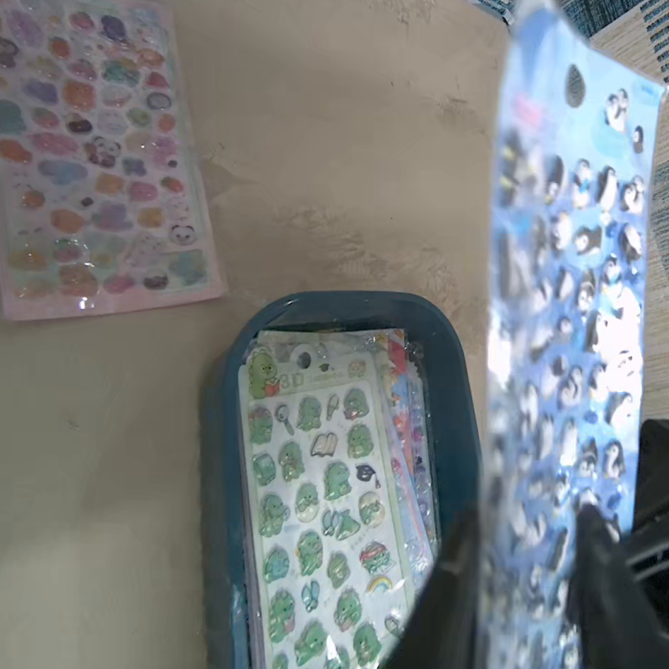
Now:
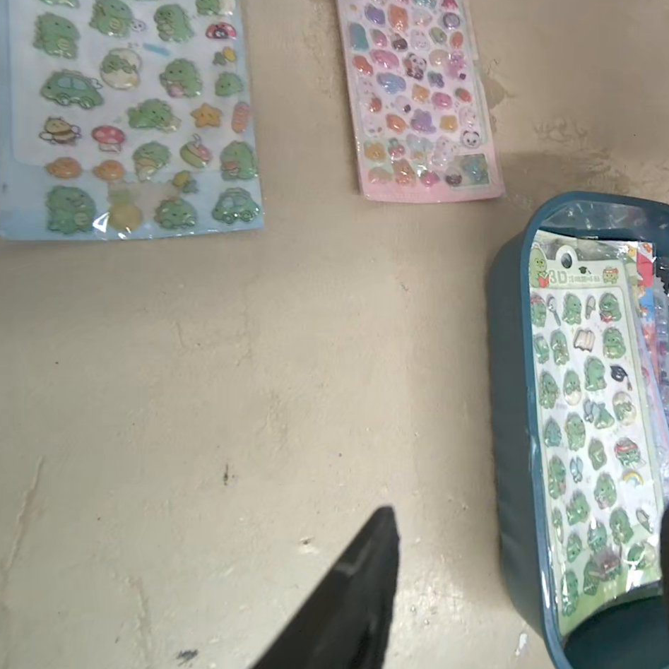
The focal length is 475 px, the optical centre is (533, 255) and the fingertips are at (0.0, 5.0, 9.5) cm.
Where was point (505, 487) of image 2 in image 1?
[214, 646]
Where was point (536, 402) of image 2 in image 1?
[251, 536]
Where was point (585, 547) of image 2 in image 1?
out of view
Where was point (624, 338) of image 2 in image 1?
[371, 433]
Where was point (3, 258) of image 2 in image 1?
out of view
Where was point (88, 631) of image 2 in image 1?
out of view
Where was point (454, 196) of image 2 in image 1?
[155, 302]
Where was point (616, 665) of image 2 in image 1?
out of view
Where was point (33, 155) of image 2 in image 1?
out of view
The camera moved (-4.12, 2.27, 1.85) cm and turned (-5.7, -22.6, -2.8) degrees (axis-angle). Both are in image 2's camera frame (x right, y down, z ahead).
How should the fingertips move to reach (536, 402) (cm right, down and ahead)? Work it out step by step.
In image 1: (251, 536)
Lens distortion: small
Without the rotation = (251, 536) rotated by (5.7, 22.6, 2.8) degrees = (463, 436)
Disparity in x = 463 - 536 = -73 px
Pixels from centre = 463 - 533 = -70 px
Depth = (focal length · move right - pixels from centre · move ahead) / disparity = (475 · (-4.12) - (-70) · 1.85) / (-73) = (-1957 - (-129.5)) / (-73) = -1827.5 / (-73) = 25.0 cm
Right of the camera ≈ 0.2 cm
Down from the camera ≈ 7.3 cm
From the fingertips = (right, down, depth) - fingertips = (0.2, 7.3, 25.0) - (0.0, 5.0, 9.5) = (0.2, 2.3, 15.5) cm
Is that point where the fingertips would close? no
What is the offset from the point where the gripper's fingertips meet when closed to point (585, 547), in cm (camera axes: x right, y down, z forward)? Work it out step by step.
In image 1: out of view, so can't triangulate
Depth by eye ≈ 26.5 cm
Right of the camera ≈ 3.0 cm
Down from the camera ≈ 15.3 cm
From the fingertips = (right, down, depth) - fingertips = (3.0, 15.3, 26.5) - (0.0, 5.0, 9.5) = (3.0, 10.3, 17.0) cm
Is that point where the fingertips would close? no
